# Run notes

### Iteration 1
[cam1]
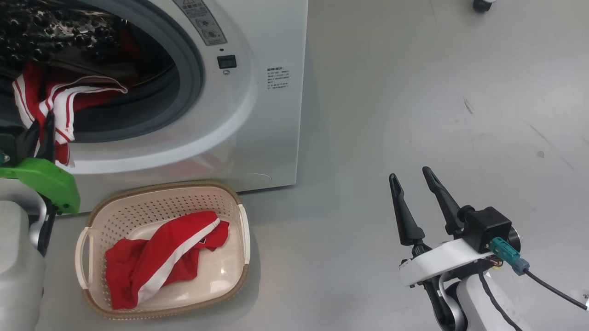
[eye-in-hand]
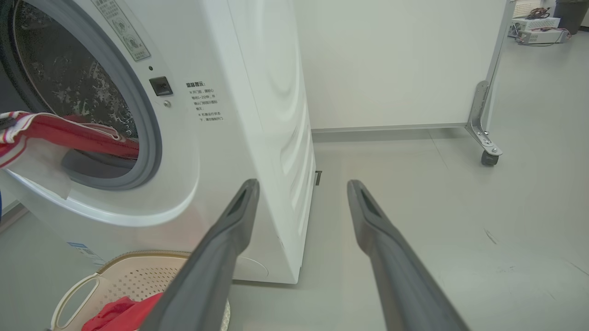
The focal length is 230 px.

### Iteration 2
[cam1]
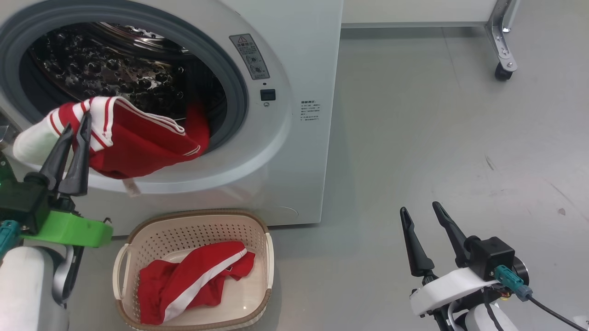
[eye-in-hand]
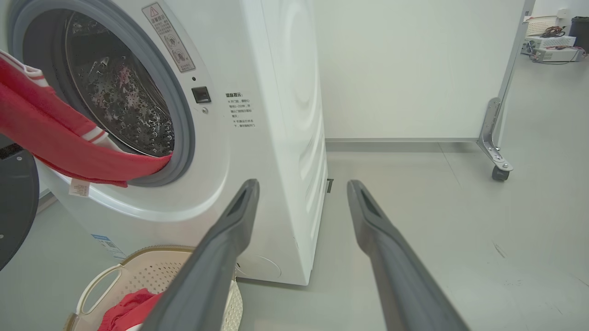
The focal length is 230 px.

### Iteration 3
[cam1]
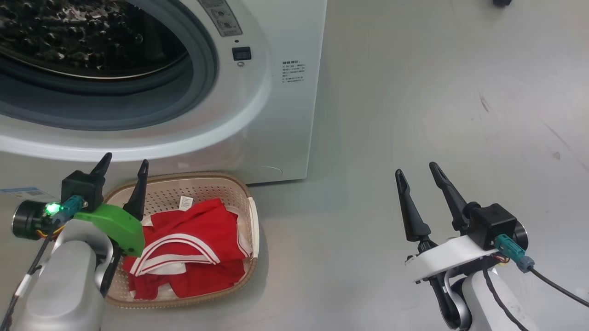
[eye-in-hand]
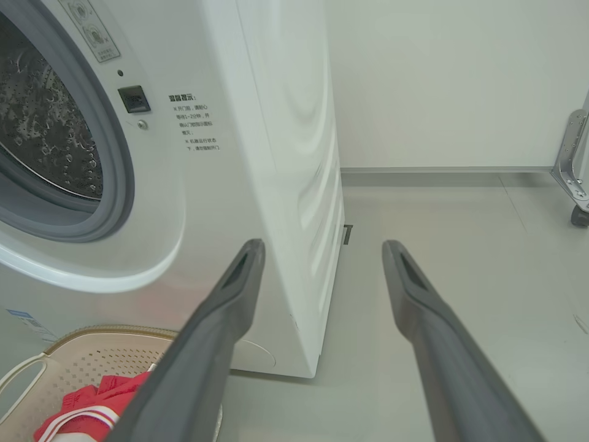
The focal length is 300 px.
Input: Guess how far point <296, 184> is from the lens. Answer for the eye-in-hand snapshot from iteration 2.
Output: Approx. 16.7 in
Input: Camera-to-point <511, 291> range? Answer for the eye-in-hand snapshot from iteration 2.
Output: Approx. 18.3 in
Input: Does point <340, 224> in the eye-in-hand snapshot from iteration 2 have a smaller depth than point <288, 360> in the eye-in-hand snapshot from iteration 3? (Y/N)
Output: N
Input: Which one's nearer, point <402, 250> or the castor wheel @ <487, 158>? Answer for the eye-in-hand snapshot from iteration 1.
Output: Point <402, 250>
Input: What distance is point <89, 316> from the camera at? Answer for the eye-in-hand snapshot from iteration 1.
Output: Approx. 17.3 in
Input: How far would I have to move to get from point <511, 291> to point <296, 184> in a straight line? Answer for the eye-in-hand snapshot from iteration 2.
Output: Approx. 21.2 in
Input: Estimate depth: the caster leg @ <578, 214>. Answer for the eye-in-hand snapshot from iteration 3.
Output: Approx. 26.8 in
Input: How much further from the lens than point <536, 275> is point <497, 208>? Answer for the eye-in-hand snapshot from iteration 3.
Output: Approx. 7.7 in
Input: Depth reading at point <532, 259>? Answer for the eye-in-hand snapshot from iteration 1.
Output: Approx. 18.8 in
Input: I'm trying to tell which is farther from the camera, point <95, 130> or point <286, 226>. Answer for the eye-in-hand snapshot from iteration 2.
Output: Point <286, 226>
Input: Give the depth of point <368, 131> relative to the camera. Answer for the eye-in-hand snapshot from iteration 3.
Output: Approx. 33.3 in
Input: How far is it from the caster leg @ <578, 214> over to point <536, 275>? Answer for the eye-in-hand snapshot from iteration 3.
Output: Approx. 8.9 in
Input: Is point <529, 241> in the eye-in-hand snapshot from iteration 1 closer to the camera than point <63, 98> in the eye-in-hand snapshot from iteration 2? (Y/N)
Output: N
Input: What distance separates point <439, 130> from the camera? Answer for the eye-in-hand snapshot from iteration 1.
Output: Approx. 37.2 in
